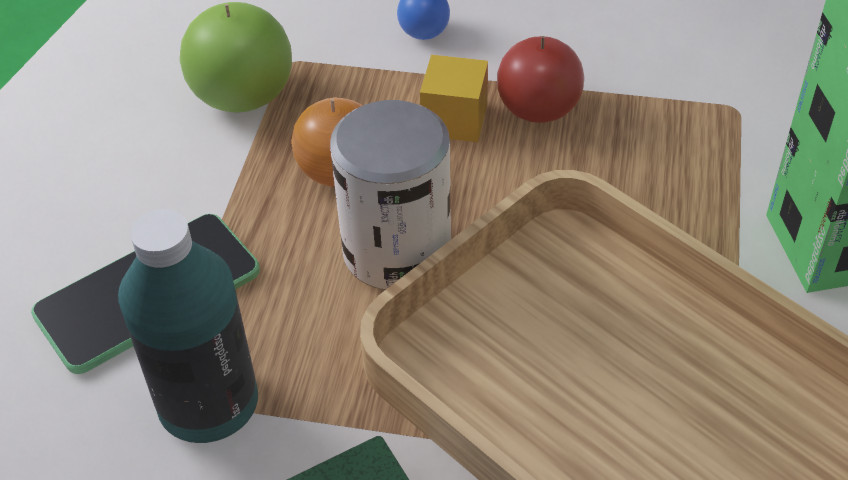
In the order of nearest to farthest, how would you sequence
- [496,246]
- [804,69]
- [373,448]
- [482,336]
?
[373,448]
[482,336]
[496,246]
[804,69]

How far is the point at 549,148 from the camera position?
2.897 feet

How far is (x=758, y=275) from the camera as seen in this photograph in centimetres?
79.7

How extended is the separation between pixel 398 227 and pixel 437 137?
0.061 meters

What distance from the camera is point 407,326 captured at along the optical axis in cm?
77.2

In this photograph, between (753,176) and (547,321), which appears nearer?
(547,321)

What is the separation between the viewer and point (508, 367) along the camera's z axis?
749 millimetres

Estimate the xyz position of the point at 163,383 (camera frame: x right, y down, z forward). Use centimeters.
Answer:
(-14.8, 8.2, 67.8)

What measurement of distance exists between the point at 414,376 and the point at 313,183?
0.619ft

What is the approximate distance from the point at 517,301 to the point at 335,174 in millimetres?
148

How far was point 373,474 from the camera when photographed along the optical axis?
657mm

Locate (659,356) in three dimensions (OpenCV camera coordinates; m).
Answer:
(0.148, 0.073, 0.752)

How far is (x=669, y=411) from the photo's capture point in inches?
28.51

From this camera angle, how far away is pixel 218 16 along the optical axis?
87.3 cm

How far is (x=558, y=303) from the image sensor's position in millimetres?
782

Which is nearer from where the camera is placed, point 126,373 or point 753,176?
point 126,373

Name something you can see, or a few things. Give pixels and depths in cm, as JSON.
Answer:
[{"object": "cube", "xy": [457, 94], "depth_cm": 86.1}]

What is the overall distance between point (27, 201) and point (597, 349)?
0.421 metres
